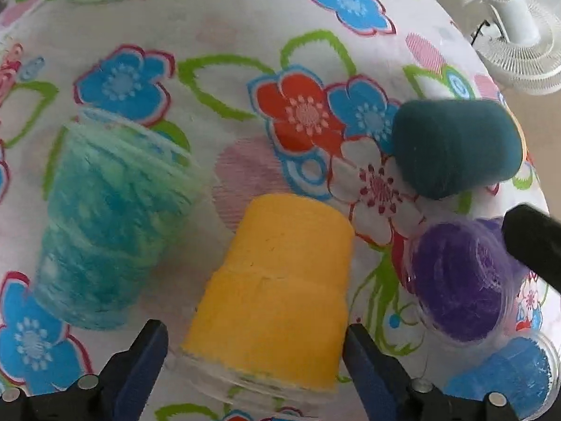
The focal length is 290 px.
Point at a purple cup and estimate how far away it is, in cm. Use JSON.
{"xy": [458, 282], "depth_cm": 13.4}
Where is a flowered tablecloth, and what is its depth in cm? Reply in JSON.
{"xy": [231, 37], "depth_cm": 17.1}
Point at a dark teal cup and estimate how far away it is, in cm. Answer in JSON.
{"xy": [453, 151], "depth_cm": 12.6}
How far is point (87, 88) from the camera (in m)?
0.16
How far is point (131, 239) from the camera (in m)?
0.10
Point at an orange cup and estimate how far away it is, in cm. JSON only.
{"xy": [274, 291], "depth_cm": 9.7}
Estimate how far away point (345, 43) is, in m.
0.18
